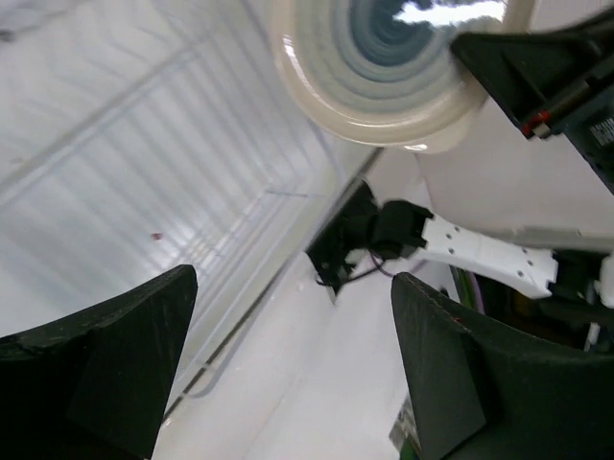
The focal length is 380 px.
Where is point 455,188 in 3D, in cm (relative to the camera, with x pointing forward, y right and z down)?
(83.2, 32.8, -10.0)

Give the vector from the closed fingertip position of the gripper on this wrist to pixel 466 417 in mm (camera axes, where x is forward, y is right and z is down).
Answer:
(-71, 40, 22)

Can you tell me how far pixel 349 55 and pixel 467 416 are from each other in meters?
0.259

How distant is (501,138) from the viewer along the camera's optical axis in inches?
27.70

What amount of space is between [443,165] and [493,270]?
0.359 meters

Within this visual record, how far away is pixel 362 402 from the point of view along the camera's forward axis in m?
0.731

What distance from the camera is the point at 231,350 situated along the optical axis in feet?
1.622

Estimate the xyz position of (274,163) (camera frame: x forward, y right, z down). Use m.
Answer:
(0.542, -0.046, -0.101)

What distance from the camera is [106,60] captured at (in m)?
0.371

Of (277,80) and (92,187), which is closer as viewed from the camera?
(92,187)

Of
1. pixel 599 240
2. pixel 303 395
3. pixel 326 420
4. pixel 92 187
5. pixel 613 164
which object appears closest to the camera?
pixel 613 164

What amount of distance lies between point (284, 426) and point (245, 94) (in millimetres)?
491

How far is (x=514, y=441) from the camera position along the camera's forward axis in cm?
6.5

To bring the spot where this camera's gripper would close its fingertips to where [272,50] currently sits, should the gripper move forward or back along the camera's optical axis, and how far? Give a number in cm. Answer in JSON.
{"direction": "forward", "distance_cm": 10.8}

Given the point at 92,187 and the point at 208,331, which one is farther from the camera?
the point at 208,331

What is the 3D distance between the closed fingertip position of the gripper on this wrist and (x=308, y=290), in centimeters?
45.7

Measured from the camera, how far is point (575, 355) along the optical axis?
0.210 ft

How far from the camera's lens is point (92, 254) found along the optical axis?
1.208ft

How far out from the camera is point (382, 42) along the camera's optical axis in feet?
0.893

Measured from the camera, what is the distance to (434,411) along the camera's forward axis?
9.9 cm

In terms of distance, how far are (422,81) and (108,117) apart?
0.300 metres

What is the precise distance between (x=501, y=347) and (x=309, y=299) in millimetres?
538

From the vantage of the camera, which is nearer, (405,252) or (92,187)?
(92,187)

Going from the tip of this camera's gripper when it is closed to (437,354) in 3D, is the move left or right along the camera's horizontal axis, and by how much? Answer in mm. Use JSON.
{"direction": "right", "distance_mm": 40}

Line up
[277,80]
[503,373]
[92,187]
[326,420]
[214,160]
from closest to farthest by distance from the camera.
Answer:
1. [503,373]
2. [92,187]
3. [214,160]
4. [277,80]
5. [326,420]

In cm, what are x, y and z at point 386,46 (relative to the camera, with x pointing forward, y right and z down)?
(27.4, 5.8, -13.7)

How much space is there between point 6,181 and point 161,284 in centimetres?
29.4
